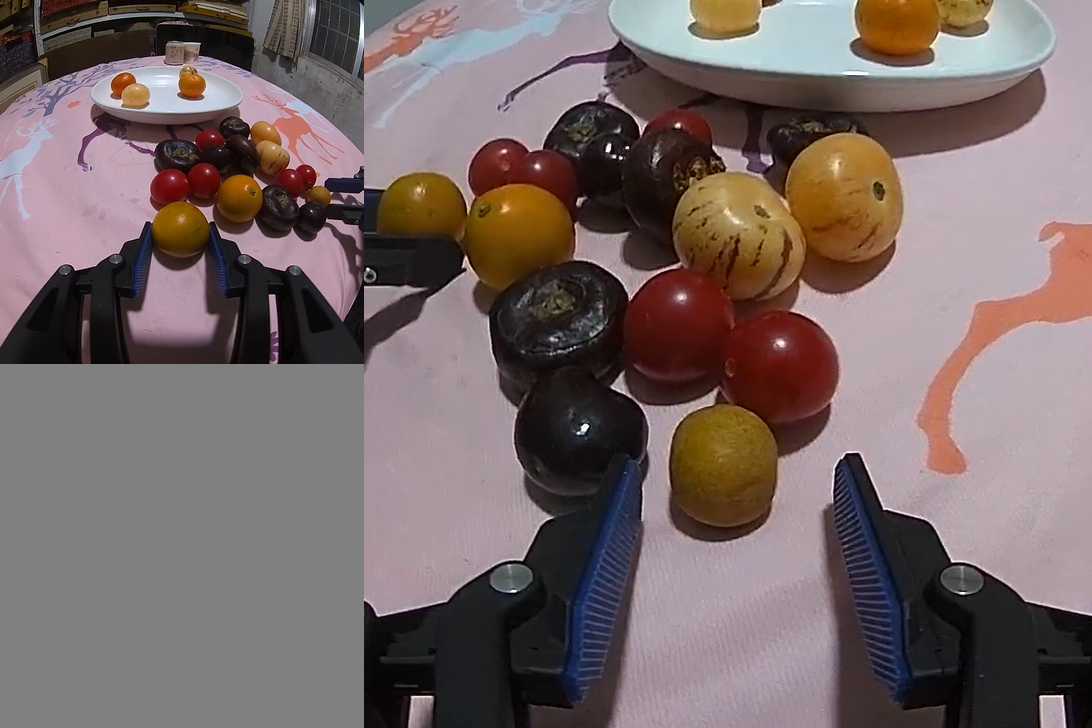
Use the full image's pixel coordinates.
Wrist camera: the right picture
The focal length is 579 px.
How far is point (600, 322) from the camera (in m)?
0.157
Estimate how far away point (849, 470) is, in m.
0.115
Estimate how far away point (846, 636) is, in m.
0.112
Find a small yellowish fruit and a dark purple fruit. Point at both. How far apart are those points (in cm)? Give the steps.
Small yellowish fruit: pixel (725, 462), depth ≈ 12.3 cm
Dark purple fruit: pixel (578, 433), depth ≈ 12.8 cm
Offset in the image plane ≈ 3.4 cm
Depth offset = 12.8 − 12.3 = 0.5 cm
Straight-line distance = √(offset in the image plane² + depth offset²) = √(3.4² + 0.5²) = 3.4 cm
